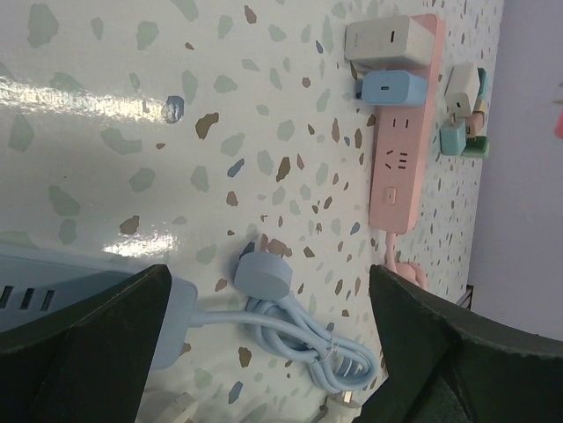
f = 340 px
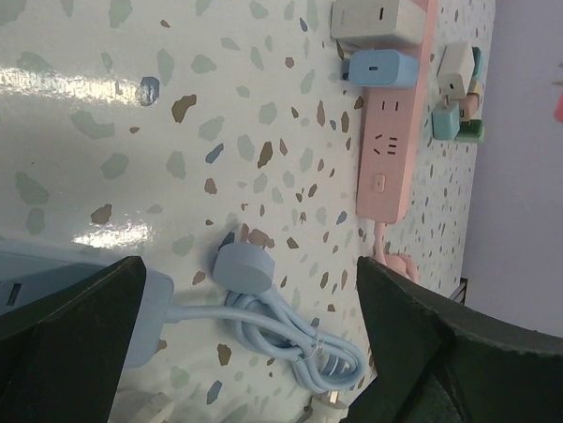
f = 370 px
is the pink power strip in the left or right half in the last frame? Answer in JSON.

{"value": "right"}

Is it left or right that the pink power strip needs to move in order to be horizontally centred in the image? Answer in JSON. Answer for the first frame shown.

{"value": "left"}

